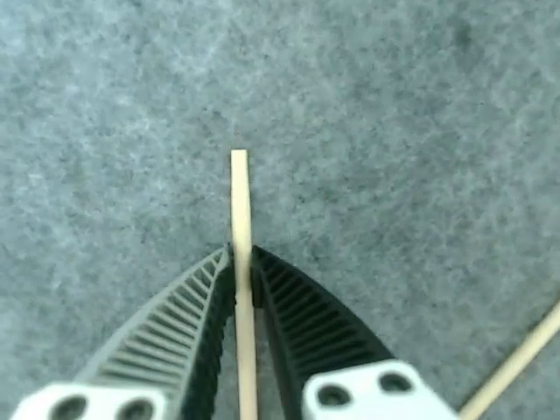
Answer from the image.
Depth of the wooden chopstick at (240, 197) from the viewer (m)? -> 0.113 meters
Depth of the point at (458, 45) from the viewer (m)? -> 0.116 meters
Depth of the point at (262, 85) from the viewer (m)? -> 0.107 meters
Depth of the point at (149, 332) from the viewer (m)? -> 0.090 meters
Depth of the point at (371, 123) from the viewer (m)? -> 0.116 meters
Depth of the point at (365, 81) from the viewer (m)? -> 0.113 meters
